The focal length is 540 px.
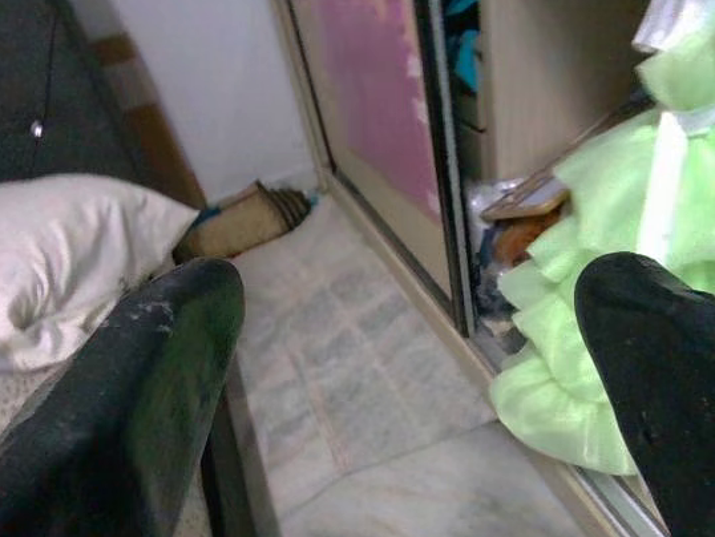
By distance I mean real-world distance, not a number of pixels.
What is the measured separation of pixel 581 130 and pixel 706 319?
3.094 ft

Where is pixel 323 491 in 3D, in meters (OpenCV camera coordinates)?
(-0.057, 0.377, 0.930)

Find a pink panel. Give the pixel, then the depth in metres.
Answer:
(368, 81), 0.971 metres

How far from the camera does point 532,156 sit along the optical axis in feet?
2.983

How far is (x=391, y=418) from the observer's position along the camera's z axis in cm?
100.4

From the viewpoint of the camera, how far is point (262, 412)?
3.544 feet

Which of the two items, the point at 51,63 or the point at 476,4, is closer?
the point at 476,4

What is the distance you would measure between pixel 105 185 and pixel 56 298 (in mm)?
213

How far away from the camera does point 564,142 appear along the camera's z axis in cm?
91.5

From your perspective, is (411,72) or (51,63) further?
(51,63)

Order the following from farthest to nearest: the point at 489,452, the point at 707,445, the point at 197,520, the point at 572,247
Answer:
the point at 489,452 → the point at 197,520 → the point at 572,247 → the point at 707,445

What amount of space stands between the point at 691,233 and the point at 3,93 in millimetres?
1129

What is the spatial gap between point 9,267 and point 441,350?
74.3 cm

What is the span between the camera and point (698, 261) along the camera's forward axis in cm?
50.8

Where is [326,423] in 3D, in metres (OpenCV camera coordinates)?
(-0.058, 0.291, 1.027)

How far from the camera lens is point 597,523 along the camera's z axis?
0.738 meters

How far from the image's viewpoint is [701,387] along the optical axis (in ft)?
0.215

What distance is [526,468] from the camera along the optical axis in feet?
2.881
